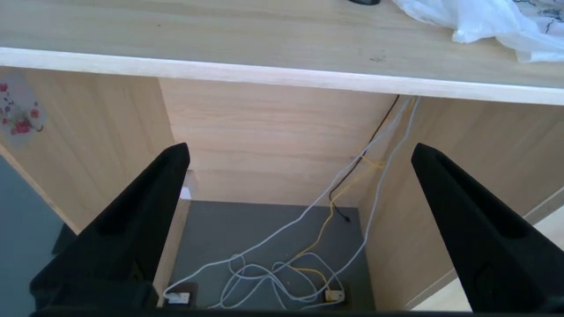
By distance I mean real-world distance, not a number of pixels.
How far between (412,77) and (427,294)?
2.258 ft

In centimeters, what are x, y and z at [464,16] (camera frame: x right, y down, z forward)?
(18.8, -15.1, 30.3)

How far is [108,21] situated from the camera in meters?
0.291

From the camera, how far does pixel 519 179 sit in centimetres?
50.3

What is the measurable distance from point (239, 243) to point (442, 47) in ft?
3.284

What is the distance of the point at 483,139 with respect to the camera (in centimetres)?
58.9

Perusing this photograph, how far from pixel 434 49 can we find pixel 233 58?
0.208 meters

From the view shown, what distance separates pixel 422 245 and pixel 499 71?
605 millimetres

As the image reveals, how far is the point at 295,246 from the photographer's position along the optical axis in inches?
45.38

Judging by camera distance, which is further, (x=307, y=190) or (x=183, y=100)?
(x=307, y=190)

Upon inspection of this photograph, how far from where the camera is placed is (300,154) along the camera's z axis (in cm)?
104.2

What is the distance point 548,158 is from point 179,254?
3.563 ft

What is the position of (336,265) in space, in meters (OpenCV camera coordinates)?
(0.204, 0.392, 1.116)

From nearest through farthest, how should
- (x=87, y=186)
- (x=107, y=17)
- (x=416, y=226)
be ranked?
(x=107, y=17), (x=87, y=186), (x=416, y=226)

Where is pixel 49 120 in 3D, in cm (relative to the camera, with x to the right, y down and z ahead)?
(-35.1, -6.4, 44.0)

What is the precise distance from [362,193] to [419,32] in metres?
0.912

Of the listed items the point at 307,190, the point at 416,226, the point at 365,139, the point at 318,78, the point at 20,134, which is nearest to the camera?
the point at 318,78

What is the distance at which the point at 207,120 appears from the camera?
3.068ft

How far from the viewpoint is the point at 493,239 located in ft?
0.269

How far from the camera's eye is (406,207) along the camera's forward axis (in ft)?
2.844

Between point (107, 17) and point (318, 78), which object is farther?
point (107, 17)

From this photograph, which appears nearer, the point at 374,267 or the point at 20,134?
the point at 20,134

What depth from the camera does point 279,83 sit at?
25.2cm
